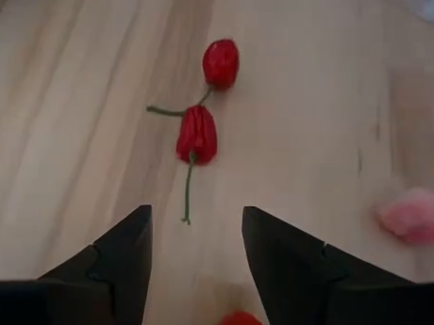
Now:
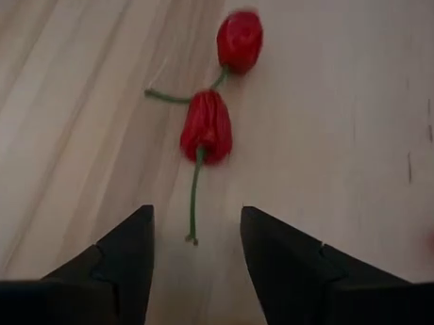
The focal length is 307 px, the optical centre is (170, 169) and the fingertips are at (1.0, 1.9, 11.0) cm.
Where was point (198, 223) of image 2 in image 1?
[191, 209]
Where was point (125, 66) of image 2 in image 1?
[129, 85]
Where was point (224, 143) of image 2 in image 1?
[211, 148]
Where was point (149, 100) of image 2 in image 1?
[150, 113]
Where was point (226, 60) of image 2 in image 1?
[211, 80]
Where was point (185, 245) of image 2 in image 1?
[181, 224]
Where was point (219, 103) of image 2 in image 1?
[206, 115]
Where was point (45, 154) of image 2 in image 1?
[71, 161]
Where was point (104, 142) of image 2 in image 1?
[116, 150]
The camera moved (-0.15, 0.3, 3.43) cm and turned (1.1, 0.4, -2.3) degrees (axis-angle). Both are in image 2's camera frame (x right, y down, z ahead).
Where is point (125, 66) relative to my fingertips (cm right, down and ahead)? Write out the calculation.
Same point in image 1: (129, 85)
Lens distortion: small
Corrected for the turn = (129, 85) rotated by (-1.1, -0.4, 2.3) degrees = (130, 90)
Disparity in y = 90 - 66 = 24 px
Pixels from centre = 90 - 169 = -79 px
Depth = (focal length · move down - pixels from centre · move ahead) / disparity = (307 · 0.3 - (-79) · 3.43) / 24 = (92.1 - (-270.97)) / 24 = 363.07 / 24 = 15.1 cm
Right of the camera = (x - centre x) · depth / focal length = (125 - 170) · 15.1 / 307 = -2.2 cm
Down from the camera = (y - centre y) · depth / focal length = (66 - 169) · 15.1 / 307 = -5.1 cm
From the fingertips = (right, down, depth) - fingertips = (-2.2, -5.1, 15.1) - (1.0, 1.9, 11.0) = (-3.2, -7.0, 4.1) cm
Between the fingers? no
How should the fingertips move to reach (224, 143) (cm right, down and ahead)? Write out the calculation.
Same point in image 1: (211, 148)
Lens distortion: small
Corrected for the turn = (211, 148) rotated by (-1.1, -0.4, 2.3) degrees = (209, 156)
Disparity in x = 209 - 224 = -15 px
Pixels from centre = 209 - 170 = 39 px
Depth = (focal length · move right - pixels from centre · move ahead) / disparity = (307 · (-0.15) - 39 · 3.43) / (-15) = (-46.05 - 133.77) / (-15) = -179.82 / (-15) = 12.0 cm
Right of the camera = (x - centre x) · depth / focal length = (224 - 170) · 12.0 / 307 = 2.1 cm
Down from the camera = (y - centre y) · depth / focal length = (143 - 169) · 12.0 / 307 = -1.0 cm
From the fingertips = (right, down, depth) - fingertips = (2.1, -1.0, 12.0) - (1.0, 1.9, 11.0) = (1.1, -2.9, 1.0) cm
Between the fingers? no
